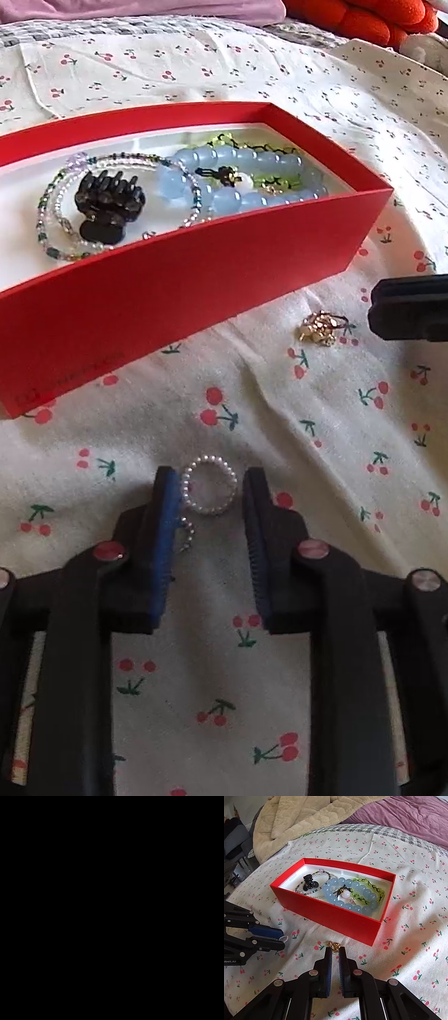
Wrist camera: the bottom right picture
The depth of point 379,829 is 34.6 centimeters.
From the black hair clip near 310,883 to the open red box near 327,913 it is 6.2 centimeters.
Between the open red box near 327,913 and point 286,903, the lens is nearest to the open red box near 327,913.
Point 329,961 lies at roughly 8.8 centimeters from the camera.
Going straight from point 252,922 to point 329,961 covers 13.7 centimeters.
